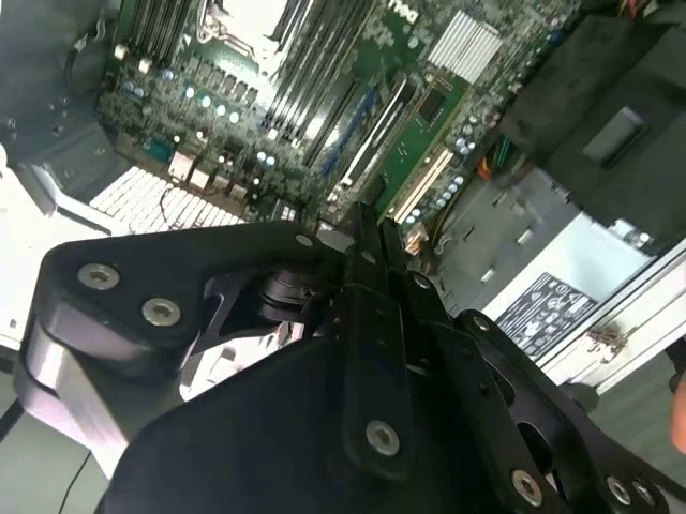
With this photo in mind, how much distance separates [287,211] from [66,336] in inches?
13.35

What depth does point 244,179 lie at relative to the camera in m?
0.41

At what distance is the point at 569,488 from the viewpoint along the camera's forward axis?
0.09 m

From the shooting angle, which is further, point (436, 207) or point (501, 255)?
point (436, 207)

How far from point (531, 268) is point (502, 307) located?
3.6 cm

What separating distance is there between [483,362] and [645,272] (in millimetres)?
246

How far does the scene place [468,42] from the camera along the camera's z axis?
331mm

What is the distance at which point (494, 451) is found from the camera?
0.227ft

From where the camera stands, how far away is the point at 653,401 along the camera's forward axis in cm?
190.0

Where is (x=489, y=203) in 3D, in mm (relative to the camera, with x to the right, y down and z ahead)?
(125, -43, 357)

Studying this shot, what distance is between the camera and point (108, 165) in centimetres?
33.9

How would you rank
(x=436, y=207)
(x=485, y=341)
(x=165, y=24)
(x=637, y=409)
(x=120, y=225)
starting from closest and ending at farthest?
(x=485, y=341) < (x=120, y=225) < (x=165, y=24) < (x=436, y=207) < (x=637, y=409)

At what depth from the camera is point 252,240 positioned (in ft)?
0.33

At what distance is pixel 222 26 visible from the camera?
0.33 metres

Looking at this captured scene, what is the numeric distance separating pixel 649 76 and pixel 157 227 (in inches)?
12.97

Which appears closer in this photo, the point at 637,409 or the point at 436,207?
the point at 436,207

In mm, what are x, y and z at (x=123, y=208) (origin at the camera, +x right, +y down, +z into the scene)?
(-162, -35, 314)

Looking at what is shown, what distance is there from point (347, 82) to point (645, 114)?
0.711ft

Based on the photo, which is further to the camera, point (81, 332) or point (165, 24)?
point (165, 24)

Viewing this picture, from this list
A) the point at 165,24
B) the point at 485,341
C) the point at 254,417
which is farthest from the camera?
the point at 165,24

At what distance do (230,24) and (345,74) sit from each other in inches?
3.87

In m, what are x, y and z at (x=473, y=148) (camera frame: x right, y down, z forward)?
(0.118, -0.096, 0.380)

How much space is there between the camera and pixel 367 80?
1.171 feet
